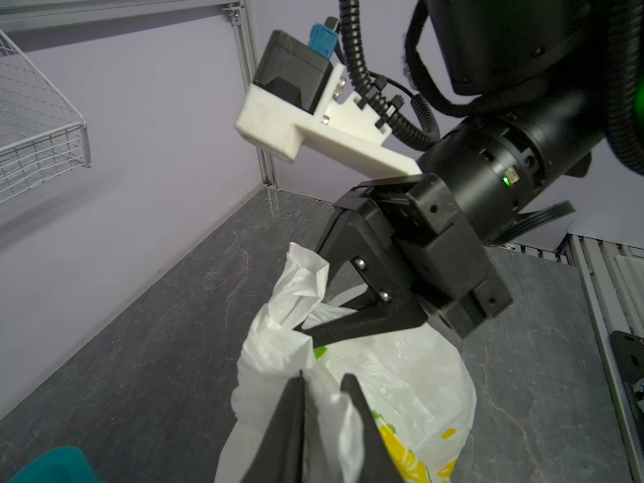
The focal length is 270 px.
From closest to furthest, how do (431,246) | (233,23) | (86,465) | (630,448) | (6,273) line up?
(431,246) < (86,465) < (630,448) < (6,273) < (233,23)

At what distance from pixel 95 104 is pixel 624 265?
0.923 metres

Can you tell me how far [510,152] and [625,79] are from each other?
4.0cm

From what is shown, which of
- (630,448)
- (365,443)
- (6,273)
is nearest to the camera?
(365,443)

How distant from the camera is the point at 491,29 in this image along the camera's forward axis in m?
0.109

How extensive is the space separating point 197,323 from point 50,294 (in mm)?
212

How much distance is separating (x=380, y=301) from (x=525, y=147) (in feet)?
0.319

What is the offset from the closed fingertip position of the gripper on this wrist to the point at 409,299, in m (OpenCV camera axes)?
(0.046, -0.023, 0.042)

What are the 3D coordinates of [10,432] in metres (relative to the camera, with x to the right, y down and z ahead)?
(-0.403, 0.231, 0.346)

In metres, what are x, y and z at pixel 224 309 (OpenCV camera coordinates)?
(-0.170, 0.109, 0.469)

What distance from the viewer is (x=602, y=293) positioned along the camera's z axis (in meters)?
0.464

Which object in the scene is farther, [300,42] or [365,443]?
[300,42]

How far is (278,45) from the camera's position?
0.120 metres

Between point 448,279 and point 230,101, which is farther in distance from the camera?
point 230,101

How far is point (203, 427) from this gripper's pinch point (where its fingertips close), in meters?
0.335

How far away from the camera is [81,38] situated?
35.9cm

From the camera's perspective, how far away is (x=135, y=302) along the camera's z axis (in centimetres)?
48.5

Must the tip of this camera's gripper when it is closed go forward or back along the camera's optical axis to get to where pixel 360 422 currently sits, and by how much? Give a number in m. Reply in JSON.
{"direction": "back", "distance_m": 0.023}

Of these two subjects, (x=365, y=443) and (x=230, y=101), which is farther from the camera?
(x=230, y=101)

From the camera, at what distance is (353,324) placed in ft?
0.477

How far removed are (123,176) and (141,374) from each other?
0.986 ft

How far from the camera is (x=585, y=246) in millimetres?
546

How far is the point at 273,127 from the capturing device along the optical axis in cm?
12.3

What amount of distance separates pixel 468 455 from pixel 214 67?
737mm

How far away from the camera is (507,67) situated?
0.116 m

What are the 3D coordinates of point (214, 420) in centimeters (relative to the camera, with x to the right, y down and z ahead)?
(-13.8, 21.4, 34.7)

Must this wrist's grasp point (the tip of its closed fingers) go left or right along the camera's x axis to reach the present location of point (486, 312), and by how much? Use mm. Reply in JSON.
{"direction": "right", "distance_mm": 71}
